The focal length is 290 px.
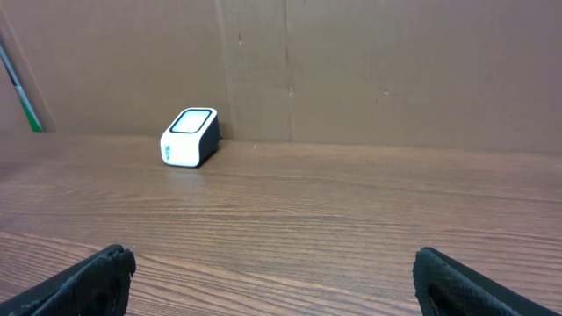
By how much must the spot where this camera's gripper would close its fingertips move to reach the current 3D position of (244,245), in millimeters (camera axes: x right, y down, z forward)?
(-43, 78, 268)

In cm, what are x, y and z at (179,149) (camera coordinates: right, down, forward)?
(-19.5, -1.4, 56.1)

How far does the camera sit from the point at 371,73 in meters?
0.550

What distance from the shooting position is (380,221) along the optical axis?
1.272 feet

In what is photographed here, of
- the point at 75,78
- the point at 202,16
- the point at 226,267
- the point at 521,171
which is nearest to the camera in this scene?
the point at 226,267

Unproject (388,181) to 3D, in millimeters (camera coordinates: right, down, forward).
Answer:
(185, 41, 477)

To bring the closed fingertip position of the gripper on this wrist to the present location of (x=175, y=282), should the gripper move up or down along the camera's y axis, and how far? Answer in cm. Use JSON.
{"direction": "down", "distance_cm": 10.6}

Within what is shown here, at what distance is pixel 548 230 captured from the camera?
35.2cm

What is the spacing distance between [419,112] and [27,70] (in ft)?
3.377

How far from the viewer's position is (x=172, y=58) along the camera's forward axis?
2.142 ft

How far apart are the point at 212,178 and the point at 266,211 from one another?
0.499 feet

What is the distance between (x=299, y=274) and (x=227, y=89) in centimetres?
45.7

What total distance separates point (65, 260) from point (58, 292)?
384mm

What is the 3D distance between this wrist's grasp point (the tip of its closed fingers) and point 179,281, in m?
0.272

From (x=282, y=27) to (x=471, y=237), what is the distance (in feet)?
1.547

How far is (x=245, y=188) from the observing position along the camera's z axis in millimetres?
490

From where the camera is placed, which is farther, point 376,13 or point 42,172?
point 42,172

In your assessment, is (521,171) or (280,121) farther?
(280,121)

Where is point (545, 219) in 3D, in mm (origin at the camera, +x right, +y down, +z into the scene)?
(349, 82, 368)

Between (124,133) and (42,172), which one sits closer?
(42,172)

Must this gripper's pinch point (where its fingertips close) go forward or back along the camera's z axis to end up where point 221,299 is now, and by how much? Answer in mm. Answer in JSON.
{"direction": "forward", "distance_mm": 199}

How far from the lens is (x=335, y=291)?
0.962ft

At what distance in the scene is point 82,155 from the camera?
0.669 meters

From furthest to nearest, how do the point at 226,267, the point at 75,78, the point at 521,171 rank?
the point at 75,78 > the point at 521,171 > the point at 226,267

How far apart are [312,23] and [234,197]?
0.356 m

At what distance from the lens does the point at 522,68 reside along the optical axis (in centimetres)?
48.2

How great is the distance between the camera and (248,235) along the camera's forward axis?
0.380 m
